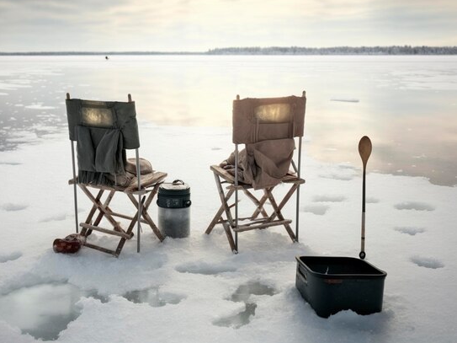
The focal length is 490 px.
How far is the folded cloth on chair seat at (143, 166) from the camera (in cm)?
482.8
